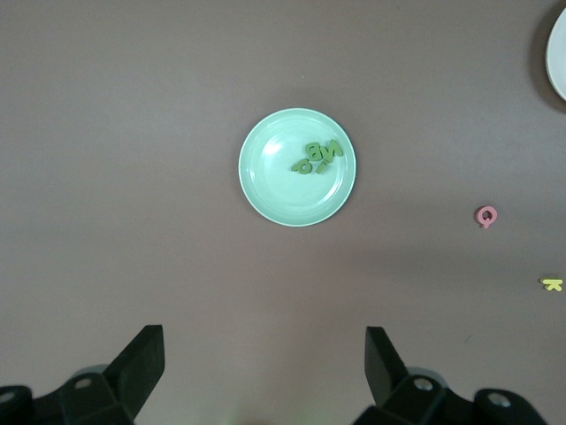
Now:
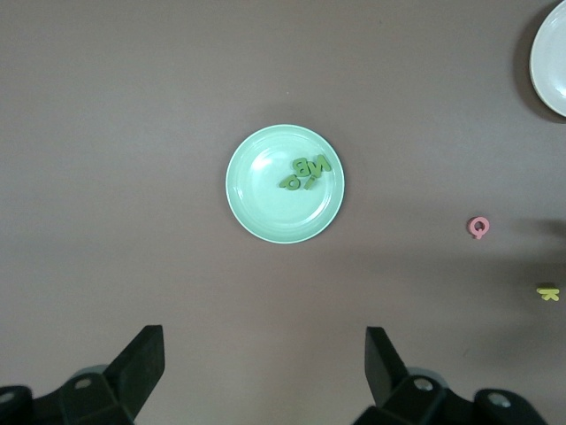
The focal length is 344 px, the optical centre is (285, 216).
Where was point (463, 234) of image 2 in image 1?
[471, 222]
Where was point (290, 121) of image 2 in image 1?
[304, 105]
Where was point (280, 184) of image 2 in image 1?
[292, 168]
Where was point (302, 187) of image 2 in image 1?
[314, 171]
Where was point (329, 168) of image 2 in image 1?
[341, 153]
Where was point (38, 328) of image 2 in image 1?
[49, 303]
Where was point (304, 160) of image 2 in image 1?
[317, 145]
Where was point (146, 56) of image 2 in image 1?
[163, 35]
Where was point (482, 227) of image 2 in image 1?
[489, 217]
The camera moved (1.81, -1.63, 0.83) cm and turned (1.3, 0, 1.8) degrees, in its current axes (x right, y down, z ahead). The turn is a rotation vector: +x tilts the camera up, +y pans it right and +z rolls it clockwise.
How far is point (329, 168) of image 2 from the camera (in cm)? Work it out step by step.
In image 1: (341, 153)
Lens distortion: small
With the camera's turn undone = (341, 153) rotated by (-1.3, 0, -1.8) degrees = (339, 159)
Disparity in x = 339 - 329 = 10 px
Pixels from centre = 339 - 285 = 54 px
Depth = (focal length * move right - pixels from centre * move ahead) / disparity = (344 * 1.81 - 54 * 0.83) / 10 = (622.64 - 44.82) / 10 = 577.82 / 10 = 57.8 cm
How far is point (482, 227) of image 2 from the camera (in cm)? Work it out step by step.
In image 1: (489, 217)
Lens distortion: small
With the camera's turn undone = (489, 217) rotated by (-1.3, 0, -1.8) degrees = (489, 218)
Disparity in y = 218 - 227 = -9 px, too small to triangulate
Estimated depth ≈ 59.5 cm
